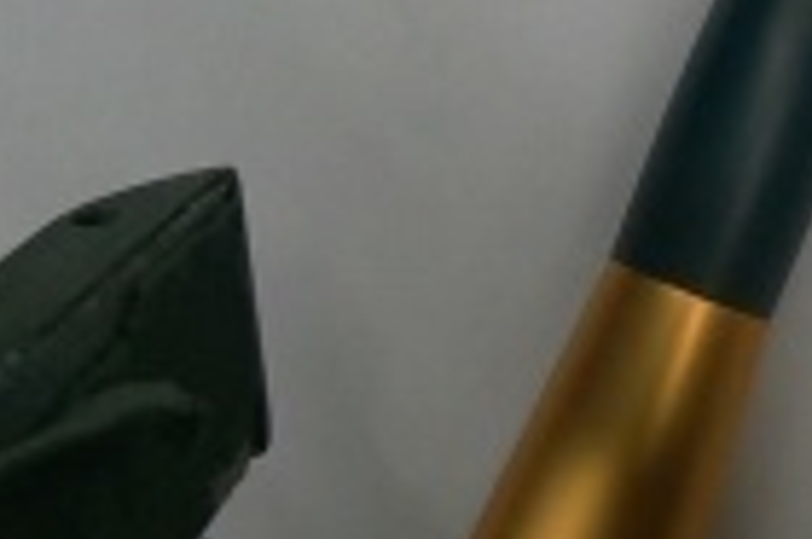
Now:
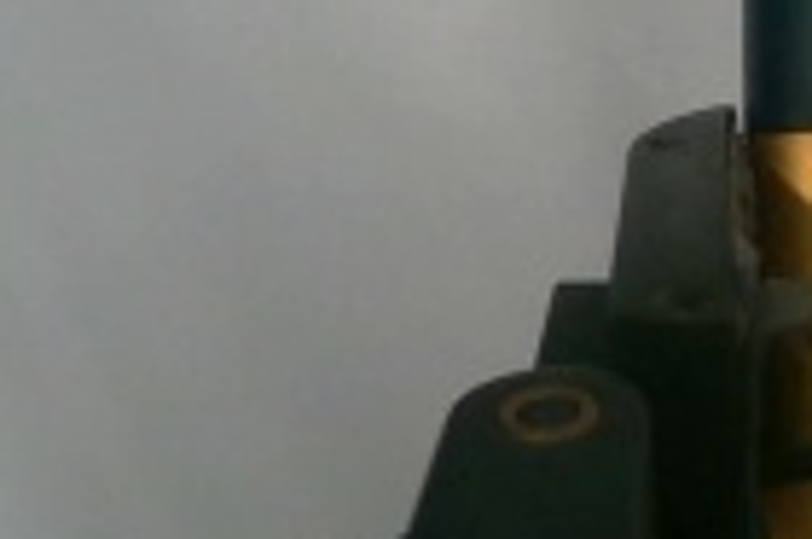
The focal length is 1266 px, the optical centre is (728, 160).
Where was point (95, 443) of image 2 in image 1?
out of view
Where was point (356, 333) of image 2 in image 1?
out of view
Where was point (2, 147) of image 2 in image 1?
out of view
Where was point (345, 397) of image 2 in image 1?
out of view
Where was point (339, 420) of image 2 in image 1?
out of view
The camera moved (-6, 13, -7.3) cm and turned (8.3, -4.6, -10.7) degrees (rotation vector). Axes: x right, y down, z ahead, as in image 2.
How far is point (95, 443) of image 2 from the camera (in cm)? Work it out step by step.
In image 1: out of view, so can't triangulate
Depth ≈ 18.5 cm
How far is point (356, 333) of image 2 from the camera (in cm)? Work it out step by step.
In image 1: out of view, so can't triangulate
Depth ≈ 18.4 cm
